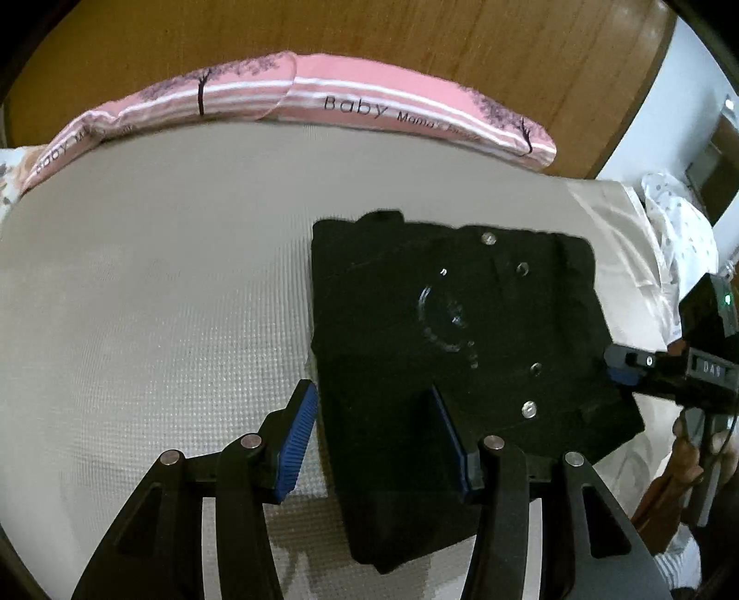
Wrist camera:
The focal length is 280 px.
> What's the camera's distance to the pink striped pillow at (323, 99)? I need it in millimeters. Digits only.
322
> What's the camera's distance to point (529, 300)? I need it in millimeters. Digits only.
165
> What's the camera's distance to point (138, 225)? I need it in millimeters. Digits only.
191
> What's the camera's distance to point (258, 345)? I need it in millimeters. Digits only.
166
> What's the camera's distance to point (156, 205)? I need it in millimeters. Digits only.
209
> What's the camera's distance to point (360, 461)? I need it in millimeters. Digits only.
119
